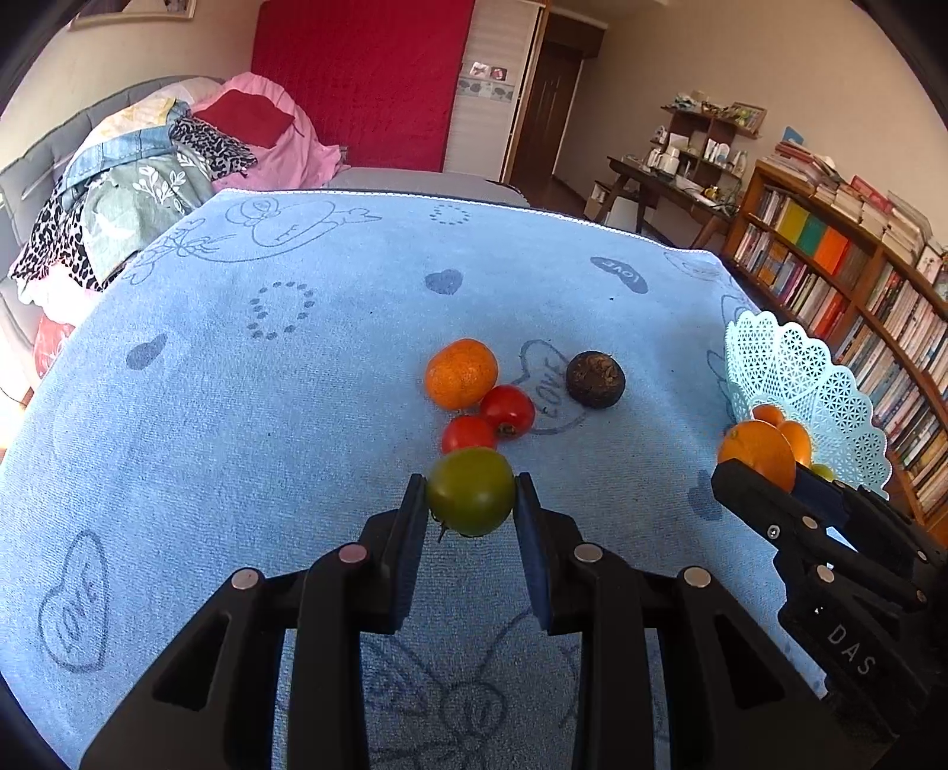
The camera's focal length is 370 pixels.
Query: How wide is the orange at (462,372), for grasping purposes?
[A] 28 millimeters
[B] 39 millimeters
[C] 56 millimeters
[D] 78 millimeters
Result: [B]
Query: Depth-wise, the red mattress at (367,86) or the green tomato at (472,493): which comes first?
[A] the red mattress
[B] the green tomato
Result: [B]
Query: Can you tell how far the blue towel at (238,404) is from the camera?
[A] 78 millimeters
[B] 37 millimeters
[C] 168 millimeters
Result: [C]
